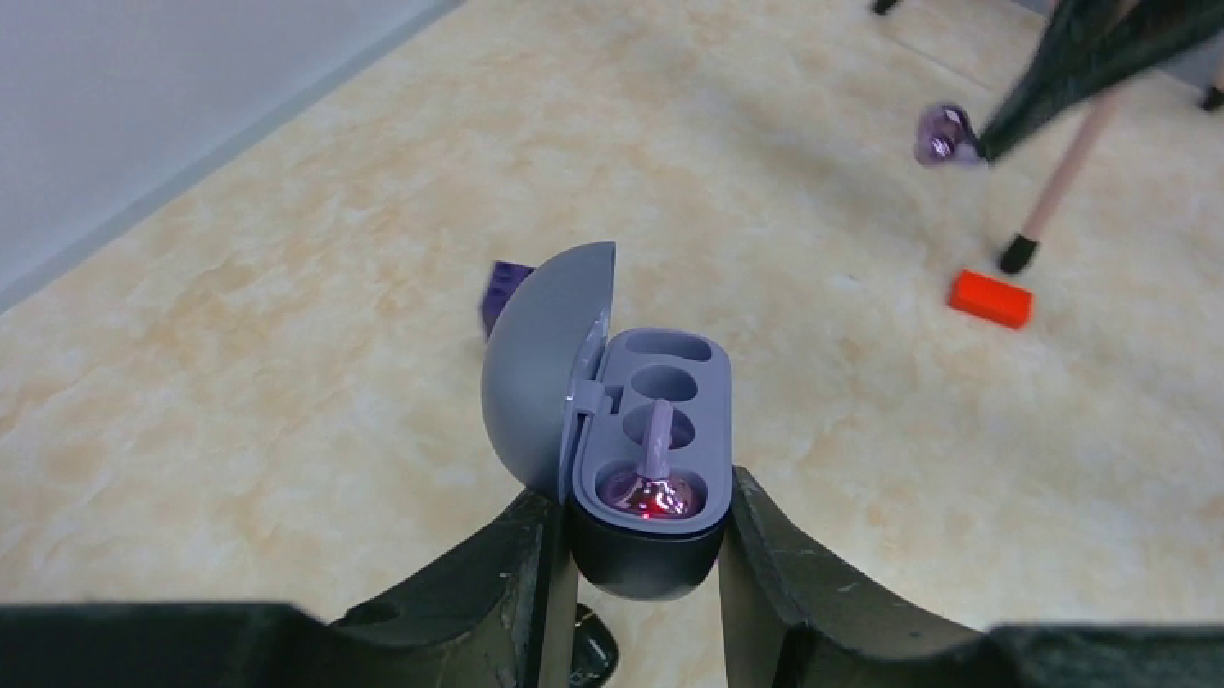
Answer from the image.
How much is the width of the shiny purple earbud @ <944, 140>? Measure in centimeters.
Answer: 1.9cm
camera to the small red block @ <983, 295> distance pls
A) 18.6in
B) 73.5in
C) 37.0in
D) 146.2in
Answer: A
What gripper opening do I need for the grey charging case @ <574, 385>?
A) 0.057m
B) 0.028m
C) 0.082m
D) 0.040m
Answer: A
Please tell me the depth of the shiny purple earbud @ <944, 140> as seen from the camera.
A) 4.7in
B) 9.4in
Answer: B
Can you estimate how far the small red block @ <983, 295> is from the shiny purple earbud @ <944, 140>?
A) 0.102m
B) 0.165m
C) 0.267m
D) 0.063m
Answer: C
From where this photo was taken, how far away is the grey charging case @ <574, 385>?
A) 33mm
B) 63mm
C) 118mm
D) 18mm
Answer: C
